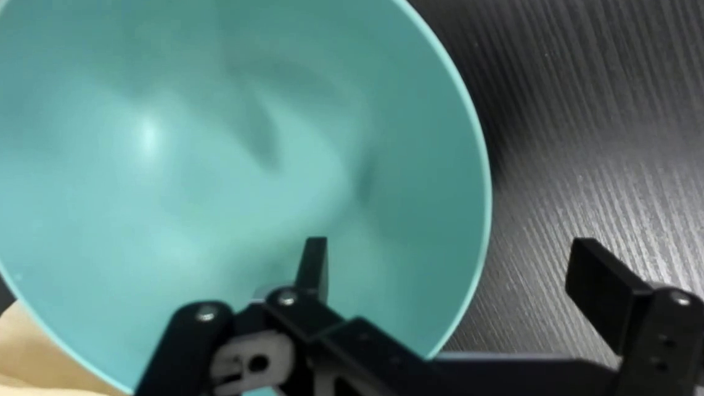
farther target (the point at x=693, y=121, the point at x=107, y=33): point at x=693, y=121
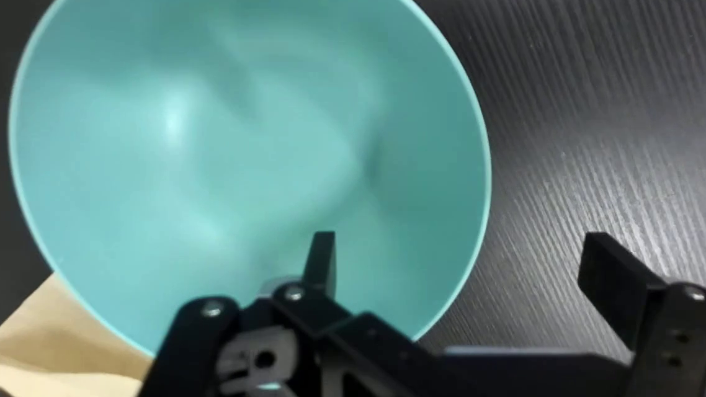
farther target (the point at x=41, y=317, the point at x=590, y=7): point at x=41, y=317
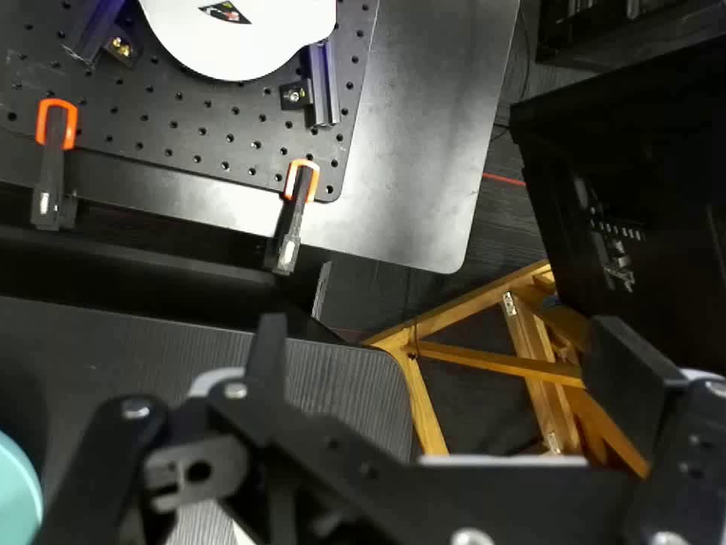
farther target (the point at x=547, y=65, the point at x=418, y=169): point at x=547, y=65
